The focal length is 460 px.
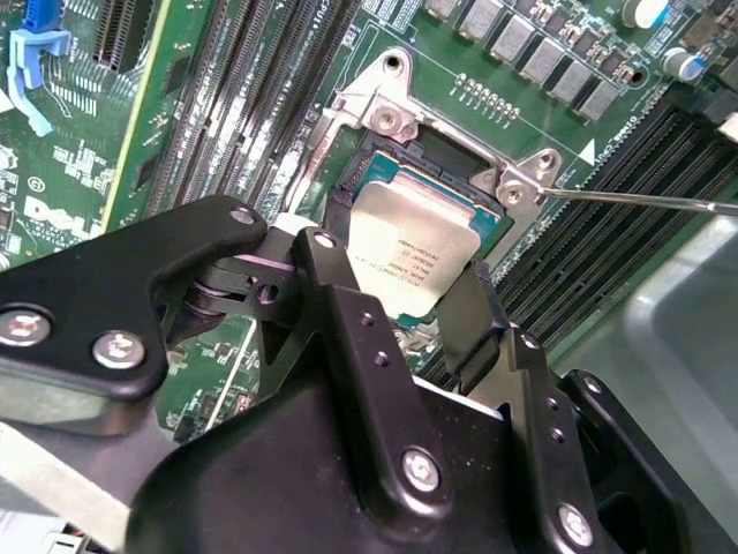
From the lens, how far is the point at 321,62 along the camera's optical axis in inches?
4.92

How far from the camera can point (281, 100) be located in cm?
13.0

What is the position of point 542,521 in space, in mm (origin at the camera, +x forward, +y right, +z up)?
(66, 25, -36)

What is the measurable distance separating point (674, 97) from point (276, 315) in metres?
0.12

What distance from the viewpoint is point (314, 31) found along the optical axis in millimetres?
121

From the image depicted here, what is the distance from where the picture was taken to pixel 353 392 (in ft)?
0.23

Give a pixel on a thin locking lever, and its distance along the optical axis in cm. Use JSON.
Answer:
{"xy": [646, 200], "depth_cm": 10.9}

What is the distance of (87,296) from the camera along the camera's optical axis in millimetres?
66

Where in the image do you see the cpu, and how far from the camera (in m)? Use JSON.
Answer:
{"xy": [415, 236], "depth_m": 0.145}

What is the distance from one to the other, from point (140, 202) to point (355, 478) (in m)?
0.11

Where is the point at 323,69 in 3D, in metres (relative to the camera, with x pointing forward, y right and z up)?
(0.126, -0.012, 0.057)

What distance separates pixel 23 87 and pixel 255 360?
12.0 centimetres

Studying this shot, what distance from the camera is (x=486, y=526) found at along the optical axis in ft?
0.22

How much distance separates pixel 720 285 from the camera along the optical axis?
5.83 inches

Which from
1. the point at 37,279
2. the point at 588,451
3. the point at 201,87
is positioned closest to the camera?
the point at 37,279

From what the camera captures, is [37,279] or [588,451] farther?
[588,451]

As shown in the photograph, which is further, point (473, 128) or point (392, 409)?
point (473, 128)

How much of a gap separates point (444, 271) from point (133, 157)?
97 millimetres

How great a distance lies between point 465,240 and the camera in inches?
5.74
